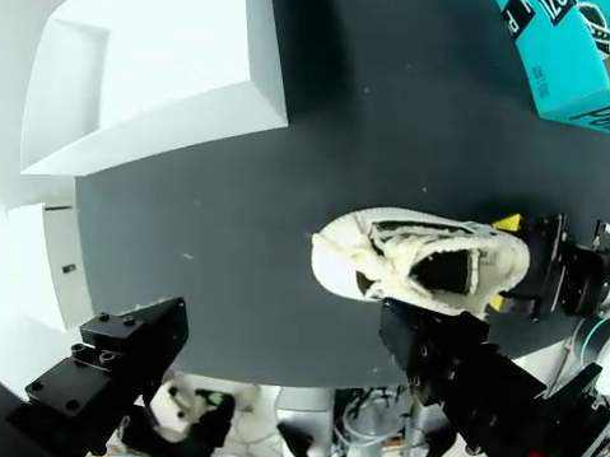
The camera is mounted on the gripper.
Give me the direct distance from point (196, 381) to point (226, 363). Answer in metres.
1.207 metres
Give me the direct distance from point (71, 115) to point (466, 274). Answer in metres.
0.644 metres
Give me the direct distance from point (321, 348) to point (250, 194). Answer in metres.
0.223 metres
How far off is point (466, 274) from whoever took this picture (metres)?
0.292 metres
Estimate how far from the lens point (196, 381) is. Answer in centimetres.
125.3 centimetres
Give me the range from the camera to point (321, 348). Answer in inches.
13.3 inches
